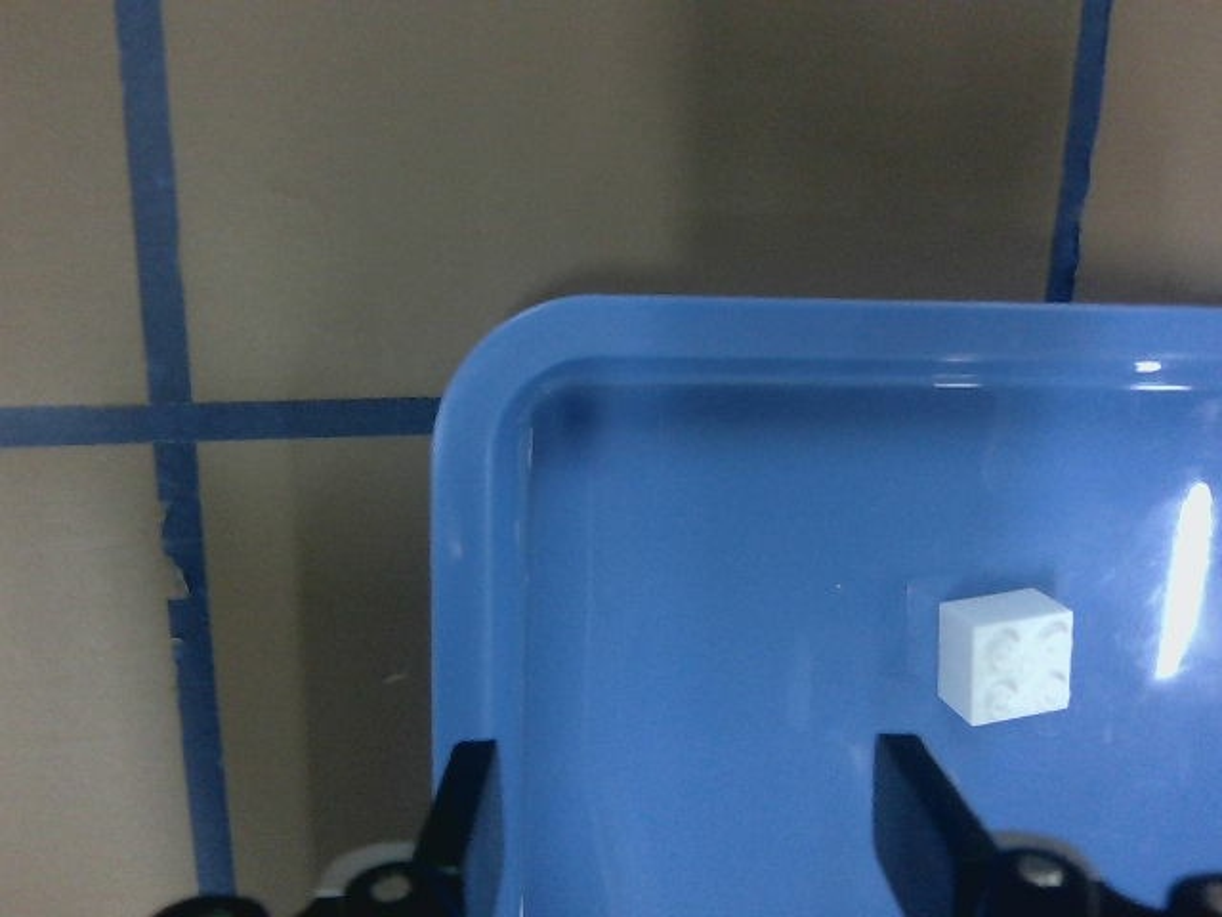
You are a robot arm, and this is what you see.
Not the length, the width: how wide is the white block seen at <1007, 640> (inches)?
1.5 inches
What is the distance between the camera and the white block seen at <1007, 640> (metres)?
0.254 metres
